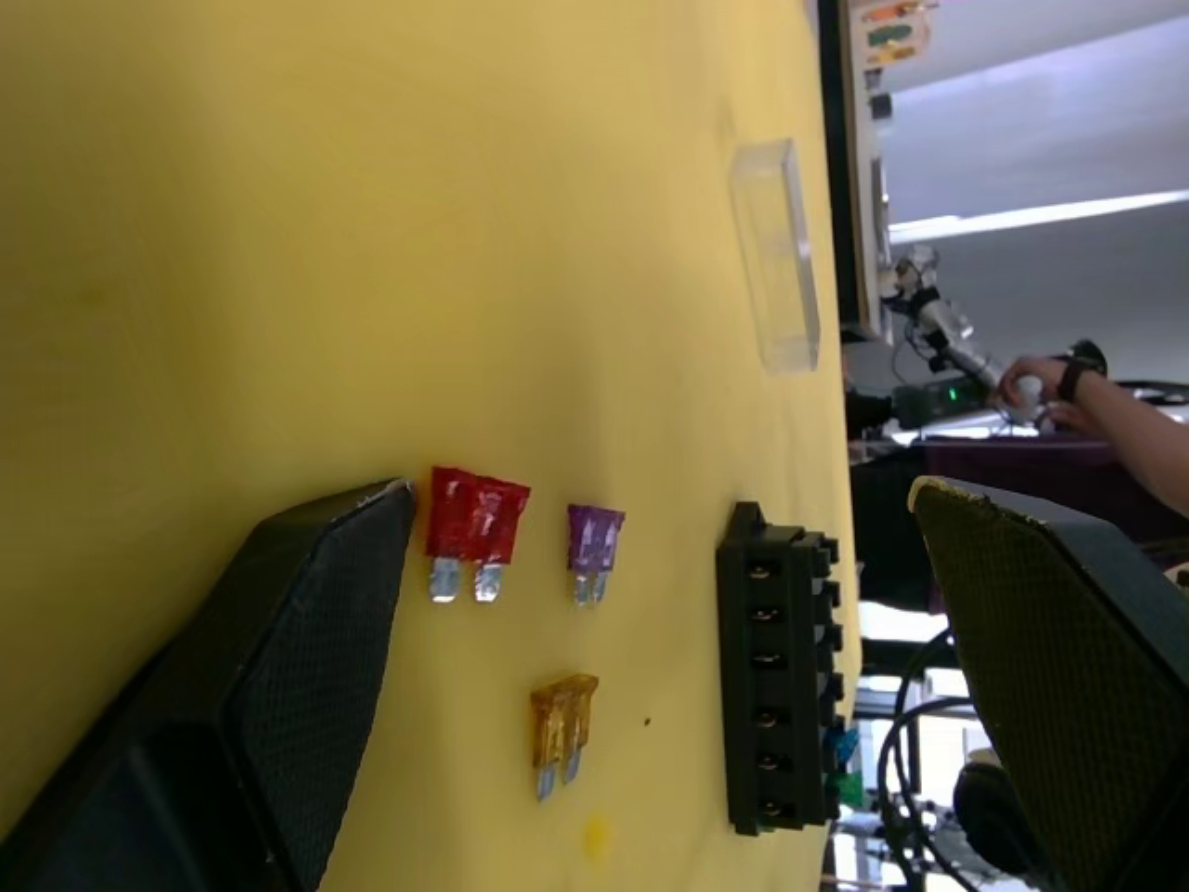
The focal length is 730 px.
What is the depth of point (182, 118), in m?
0.078
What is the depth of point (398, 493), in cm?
9.4
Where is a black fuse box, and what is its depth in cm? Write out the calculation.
Location: (777, 593)
Edges: (776, 527), (789, 827)
Size in pixels = √((789 - 776)² + (827 - 527)²) = 300 px
Real size ≈ 9.4 cm
Distance from the camera = focal length · real size / size in pixels = 730 · 9.4 / 300 = 22.9 cm
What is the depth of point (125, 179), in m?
0.072
